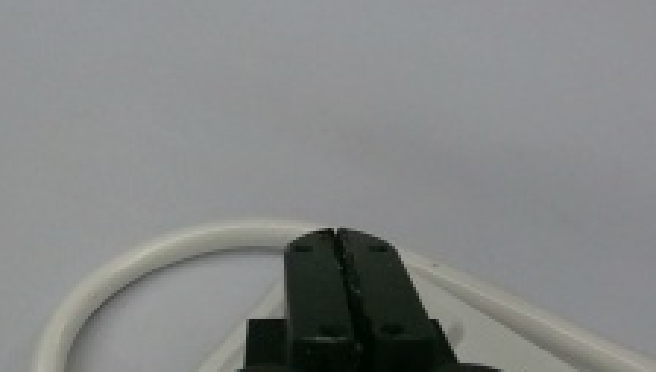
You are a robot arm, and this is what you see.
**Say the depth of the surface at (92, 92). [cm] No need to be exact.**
18 cm

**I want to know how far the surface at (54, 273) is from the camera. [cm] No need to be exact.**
14 cm

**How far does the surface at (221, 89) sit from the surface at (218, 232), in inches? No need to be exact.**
2 in

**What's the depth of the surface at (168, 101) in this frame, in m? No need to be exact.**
0.18 m

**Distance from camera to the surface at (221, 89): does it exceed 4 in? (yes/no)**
yes

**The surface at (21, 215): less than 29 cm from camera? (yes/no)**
yes

